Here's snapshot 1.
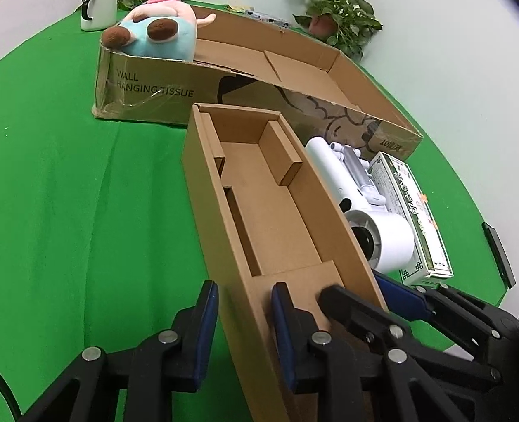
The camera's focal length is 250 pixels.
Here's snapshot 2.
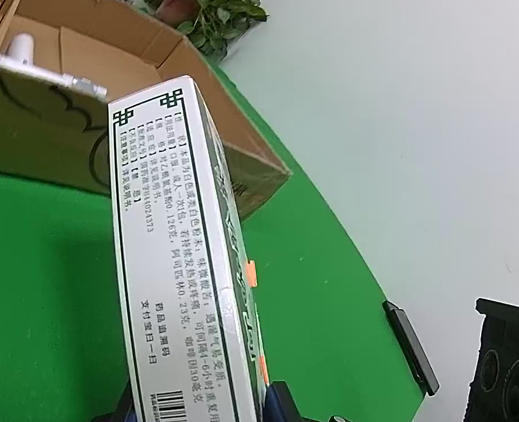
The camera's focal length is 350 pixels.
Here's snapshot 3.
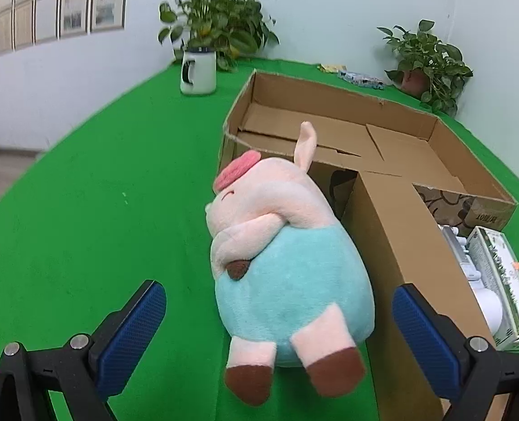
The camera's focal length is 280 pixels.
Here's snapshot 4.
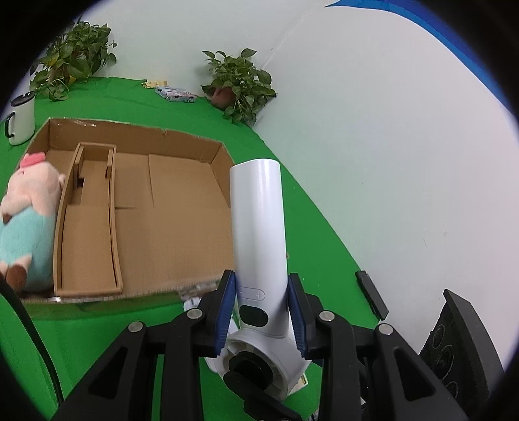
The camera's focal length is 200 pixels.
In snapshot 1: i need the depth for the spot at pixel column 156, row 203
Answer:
6.8 in
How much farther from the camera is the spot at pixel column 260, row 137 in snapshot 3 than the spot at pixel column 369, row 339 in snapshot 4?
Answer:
14.0 in
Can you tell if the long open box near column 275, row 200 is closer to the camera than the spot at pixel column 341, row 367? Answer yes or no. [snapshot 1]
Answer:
No
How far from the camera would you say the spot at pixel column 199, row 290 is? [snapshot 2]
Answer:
3.9 in
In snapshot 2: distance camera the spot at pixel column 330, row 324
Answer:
14.5 in
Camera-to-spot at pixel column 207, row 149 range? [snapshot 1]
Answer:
5.9 in
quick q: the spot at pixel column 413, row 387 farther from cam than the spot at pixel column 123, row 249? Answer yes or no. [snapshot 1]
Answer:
No
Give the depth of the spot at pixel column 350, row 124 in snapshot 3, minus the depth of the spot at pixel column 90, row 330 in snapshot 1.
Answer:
16.8 in
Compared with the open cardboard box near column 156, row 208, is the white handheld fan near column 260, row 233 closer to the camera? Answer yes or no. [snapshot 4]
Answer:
Yes
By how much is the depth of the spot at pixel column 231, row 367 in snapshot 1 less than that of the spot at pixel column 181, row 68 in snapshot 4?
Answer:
25.6 in
